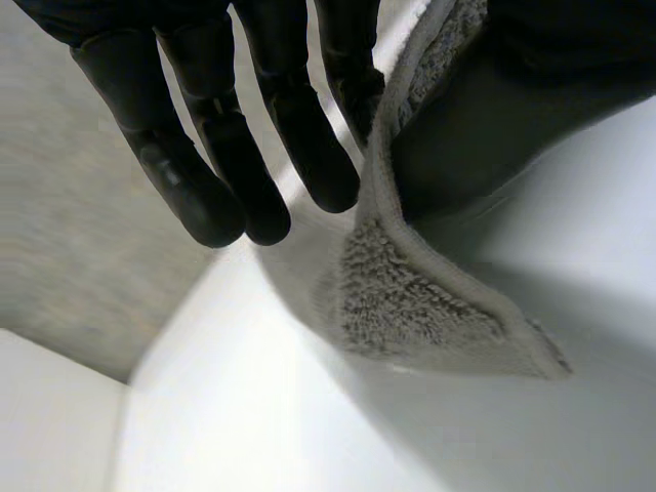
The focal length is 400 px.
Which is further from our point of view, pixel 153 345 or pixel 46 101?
pixel 153 345

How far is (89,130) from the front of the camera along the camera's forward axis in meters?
0.54

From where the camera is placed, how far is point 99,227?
567 mm

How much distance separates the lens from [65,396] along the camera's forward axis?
49.5 cm

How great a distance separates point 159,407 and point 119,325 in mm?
210

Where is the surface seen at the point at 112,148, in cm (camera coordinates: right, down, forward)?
(-30.0, -14.1, 55.4)

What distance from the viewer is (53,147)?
1.733 feet

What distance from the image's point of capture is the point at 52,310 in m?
0.56

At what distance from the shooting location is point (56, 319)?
1.865ft

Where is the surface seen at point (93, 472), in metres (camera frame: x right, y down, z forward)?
(-0.245, 0.232, 0.415)

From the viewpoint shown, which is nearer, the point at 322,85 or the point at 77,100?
the point at 77,100

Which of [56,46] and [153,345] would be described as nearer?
[56,46]

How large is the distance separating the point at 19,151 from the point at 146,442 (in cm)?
40.3

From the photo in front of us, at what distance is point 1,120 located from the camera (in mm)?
503

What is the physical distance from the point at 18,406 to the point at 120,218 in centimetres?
25.9

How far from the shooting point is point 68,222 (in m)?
0.55

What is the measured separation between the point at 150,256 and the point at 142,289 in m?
0.05

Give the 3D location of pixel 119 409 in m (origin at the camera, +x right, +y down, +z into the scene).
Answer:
(-0.282, 0.216, 0.538)

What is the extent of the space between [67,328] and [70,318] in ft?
0.05

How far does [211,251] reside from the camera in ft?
2.06

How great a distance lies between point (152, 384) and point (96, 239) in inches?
8.75
